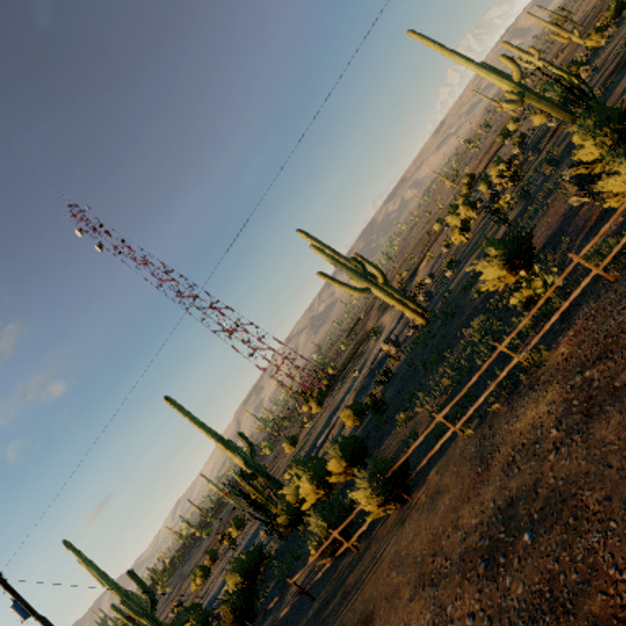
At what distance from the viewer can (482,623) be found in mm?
8272

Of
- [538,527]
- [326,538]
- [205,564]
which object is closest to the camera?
[538,527]

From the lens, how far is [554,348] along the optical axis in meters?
12.4

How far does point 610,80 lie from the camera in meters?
30.7

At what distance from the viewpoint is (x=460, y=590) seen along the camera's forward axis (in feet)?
30.7

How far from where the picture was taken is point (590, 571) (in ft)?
22.7

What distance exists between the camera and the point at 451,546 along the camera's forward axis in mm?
10935

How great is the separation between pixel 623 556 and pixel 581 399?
3.68 metres

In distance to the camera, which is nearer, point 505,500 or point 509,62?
point 505,500

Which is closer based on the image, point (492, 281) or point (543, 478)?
point (543, 478)

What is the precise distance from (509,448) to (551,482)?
2.25 m

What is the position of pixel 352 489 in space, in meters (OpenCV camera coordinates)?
(1.39, 6.82, 22.19)

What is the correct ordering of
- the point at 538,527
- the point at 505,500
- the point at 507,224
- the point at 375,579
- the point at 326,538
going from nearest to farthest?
the point at 538,527, the point at 505,500, the point at 375,579, the point at 326,538, the point at 507,224

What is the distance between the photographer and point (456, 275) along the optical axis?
115 ft

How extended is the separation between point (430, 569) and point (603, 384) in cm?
480

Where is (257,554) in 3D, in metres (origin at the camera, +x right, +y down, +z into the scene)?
(-3.03, 12.06, 28.15)

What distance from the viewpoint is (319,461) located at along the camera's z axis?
81.3 feet

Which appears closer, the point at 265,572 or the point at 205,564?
the point at 265,572

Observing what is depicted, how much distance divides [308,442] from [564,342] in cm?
4896

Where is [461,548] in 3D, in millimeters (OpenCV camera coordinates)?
(2557, 4100, 10392)

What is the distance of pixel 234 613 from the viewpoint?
74.3ft

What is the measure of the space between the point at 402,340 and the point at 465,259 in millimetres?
7061

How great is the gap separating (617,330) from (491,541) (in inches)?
169
